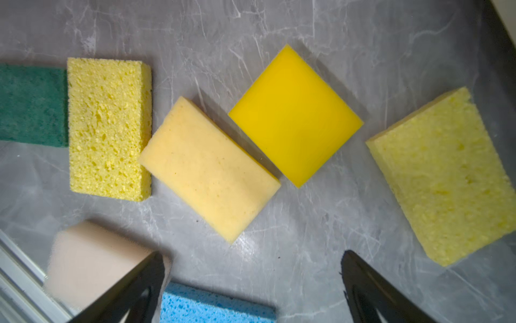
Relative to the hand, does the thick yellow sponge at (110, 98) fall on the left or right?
Left.

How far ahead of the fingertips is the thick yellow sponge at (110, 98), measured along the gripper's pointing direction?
11.1 cm.

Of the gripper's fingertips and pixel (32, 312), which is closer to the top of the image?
The gripper's fingertips.

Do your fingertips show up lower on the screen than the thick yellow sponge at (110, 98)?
Yes.

